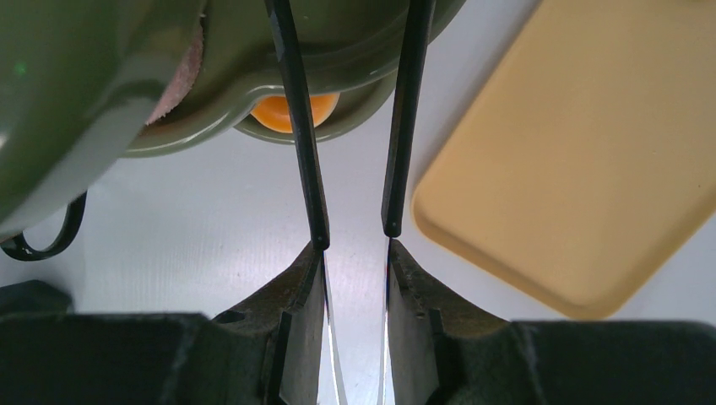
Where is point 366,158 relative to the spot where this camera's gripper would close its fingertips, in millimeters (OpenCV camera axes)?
(5, -52, 136)

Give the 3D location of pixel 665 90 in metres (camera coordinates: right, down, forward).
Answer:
(0.229, -0.084, 0.271)

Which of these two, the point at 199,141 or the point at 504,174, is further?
the point at 504,174

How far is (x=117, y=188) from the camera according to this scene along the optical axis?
0.943ft

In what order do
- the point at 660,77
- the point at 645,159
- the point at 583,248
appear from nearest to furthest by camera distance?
the point at 660,77 < the point at 645,159 < the point at 583,248

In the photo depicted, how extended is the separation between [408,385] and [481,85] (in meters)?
0.236

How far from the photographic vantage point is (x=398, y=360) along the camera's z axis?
4.24 inches

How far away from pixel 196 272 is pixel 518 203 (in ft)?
0.917

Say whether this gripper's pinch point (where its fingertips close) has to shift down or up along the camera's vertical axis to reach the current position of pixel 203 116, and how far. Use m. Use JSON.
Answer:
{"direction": "up", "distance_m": 0.050}

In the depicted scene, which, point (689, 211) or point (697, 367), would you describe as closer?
point (697, 367)

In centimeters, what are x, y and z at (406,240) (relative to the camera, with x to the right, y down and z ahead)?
(3.8, 3.2, 30.9)

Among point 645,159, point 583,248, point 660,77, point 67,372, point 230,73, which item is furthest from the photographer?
point 583,248

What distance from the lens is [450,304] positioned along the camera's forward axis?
83mm

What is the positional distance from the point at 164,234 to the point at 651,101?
0.400 m

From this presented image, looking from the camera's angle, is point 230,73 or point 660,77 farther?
point 660,77

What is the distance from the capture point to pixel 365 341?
0.345m

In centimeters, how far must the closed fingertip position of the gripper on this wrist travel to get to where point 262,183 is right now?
16.3

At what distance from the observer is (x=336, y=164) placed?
11.27 inches

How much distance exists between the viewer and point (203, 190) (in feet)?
0.951

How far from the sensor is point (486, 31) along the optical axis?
0.841ft

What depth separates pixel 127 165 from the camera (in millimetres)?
281

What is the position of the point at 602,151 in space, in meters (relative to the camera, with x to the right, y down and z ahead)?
(0.191, -0.041, 0.286)

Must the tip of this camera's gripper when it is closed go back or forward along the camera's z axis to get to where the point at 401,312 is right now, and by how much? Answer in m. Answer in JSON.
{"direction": "back", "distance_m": 0.049}

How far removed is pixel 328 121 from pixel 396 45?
0.157m

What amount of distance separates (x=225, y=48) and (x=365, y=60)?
0.057 m

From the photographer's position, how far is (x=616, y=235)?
31.2 cm

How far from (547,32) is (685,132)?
0.142 metres
